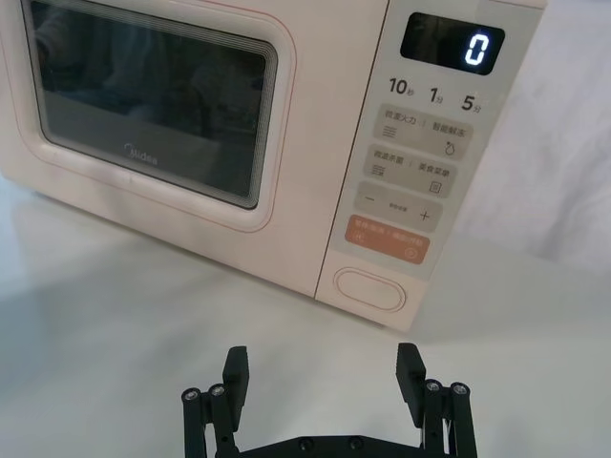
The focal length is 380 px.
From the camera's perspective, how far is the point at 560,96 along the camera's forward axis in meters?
0.488

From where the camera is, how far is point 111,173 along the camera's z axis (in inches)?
13.31

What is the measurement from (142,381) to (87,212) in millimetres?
233

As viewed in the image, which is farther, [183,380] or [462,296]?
[462,296]

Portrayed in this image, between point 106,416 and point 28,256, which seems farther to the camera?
point 28,256

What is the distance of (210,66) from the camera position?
27.0 cm

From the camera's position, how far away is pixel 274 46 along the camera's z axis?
247mm

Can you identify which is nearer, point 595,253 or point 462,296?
point 462,296

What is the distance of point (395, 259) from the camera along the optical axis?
277mm

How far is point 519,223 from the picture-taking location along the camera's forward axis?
57.1 cm

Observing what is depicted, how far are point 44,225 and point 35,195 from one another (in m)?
0.073

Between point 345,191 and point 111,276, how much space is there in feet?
0.679

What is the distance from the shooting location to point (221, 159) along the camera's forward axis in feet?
0.987

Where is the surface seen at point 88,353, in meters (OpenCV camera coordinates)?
(-0.144, 0.078, 0.244)

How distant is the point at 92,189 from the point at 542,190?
0.580 metres

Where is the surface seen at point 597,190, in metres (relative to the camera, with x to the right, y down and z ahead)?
(0.411, -0.064, 0.530)

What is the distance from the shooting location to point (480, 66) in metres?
0.212

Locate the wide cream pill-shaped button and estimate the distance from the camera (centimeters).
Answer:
(369, 287), 29.4 centimeters
